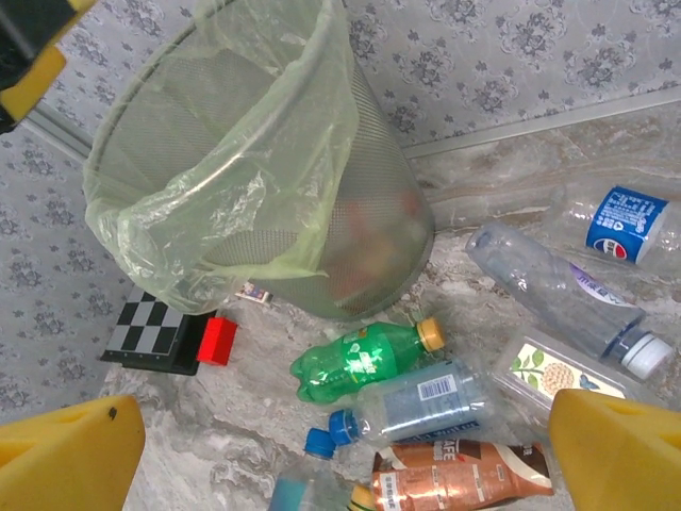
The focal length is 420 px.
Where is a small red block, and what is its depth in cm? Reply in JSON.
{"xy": [220, 330], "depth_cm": 56.3}
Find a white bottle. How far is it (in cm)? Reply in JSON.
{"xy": [578, 308], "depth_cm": 33.3}
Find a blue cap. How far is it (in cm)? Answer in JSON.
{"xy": [320, 444], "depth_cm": 40.1}
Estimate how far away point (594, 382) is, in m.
0.296
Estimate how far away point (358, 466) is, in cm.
41.2
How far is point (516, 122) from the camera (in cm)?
51.2
